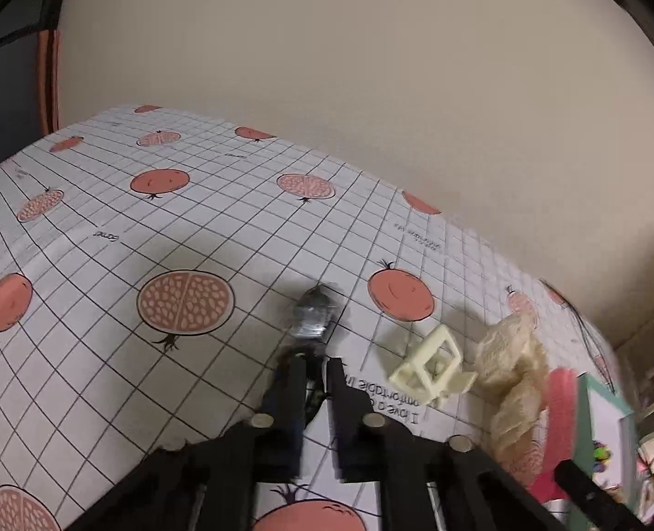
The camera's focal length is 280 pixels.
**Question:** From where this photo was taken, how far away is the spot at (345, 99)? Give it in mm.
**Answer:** 403

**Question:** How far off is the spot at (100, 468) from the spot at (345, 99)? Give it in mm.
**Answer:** 519

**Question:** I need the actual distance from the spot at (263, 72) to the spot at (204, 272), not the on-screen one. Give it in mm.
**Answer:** 413

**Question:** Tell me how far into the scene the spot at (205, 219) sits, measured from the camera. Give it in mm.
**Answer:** 252

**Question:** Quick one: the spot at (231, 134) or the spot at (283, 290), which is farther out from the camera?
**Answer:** spot at (231, 134)

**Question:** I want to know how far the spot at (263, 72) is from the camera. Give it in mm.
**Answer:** 414

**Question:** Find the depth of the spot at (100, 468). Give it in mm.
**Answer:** 86

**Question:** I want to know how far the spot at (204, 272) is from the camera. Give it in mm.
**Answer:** 207

